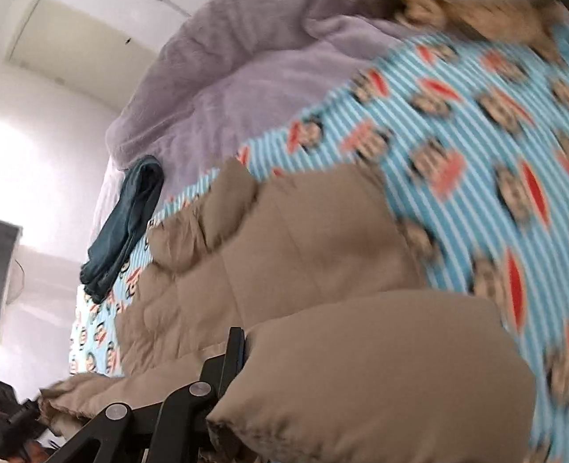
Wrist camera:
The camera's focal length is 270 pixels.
If I'm looking through this camera, how far away is the jacket at column 304, row 241? 303 mm.
If I'm looking through this camera, how far away is pixel column 474, row 223? 241 mm.
If I'm looking through this camera, how far away is pixel column 183, row 430? 52 mm.
If I'm looking through this camera, how far away is pixel column 209, row 327? 341 mm.
If I'm looking through this camera, how far away is pixel column 272, row 206? 369 mm.
If I'm looking through this camera, how far away is pixel column 291, row 295? 289 mm.
